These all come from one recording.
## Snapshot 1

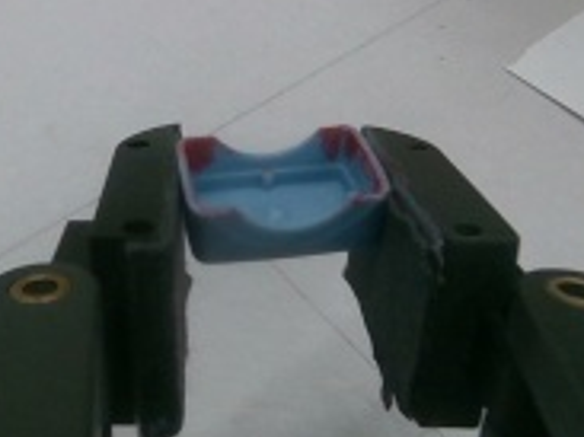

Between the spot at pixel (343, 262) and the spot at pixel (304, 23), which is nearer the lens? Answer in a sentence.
Of the two, the spot at pixel (304, 23) and the spot at pixel (343, 262), the one nearest the camera is the spot at pixel (343, 262).
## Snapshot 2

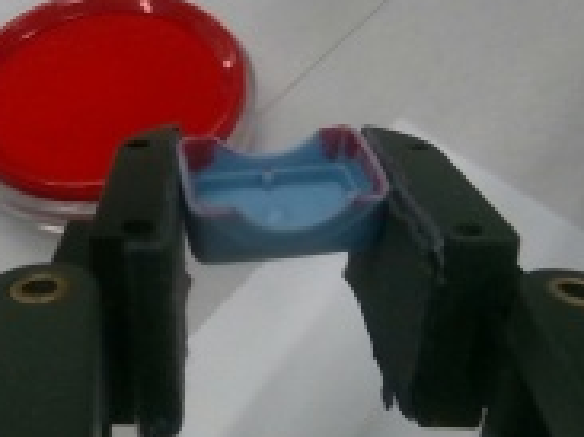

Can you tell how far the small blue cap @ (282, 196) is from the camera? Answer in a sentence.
From the look of it, the small blue cap @ (282, 196) is 8.1 cm from the camera.
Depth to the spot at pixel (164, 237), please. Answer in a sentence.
In this image, the depth of the spot at pixel (164, 237) is roughly 7.0 cm.
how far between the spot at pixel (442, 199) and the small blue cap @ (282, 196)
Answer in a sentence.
Measured in 3D, the distance from the spot at pixel (442, 199) to the small blue cap @ (282, 196) is 1.8 cm.
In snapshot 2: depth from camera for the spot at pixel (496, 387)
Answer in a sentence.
The camera is separated from the spot at pixel (496, 387) by 7.2 cm.
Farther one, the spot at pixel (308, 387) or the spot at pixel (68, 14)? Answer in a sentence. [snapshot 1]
Looking at the spot at pixel (308, 387) and the spot at pixel (68, 14), the one further back is the spot at pixel (68, 14).
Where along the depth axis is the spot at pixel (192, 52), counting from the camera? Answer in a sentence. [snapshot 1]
The distance from the camera to the spot at pixel (192, 52) is 20.6 cm.
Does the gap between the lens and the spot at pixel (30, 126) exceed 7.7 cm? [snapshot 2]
Yes.
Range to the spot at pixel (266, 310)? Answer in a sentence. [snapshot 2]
From the lens, the spot at pixel (266, 310) is about 15.8 cm away.
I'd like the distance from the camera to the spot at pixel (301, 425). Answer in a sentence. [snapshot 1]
From the lens, the spot at pixel (301, 425) is about 13.9 cm away.
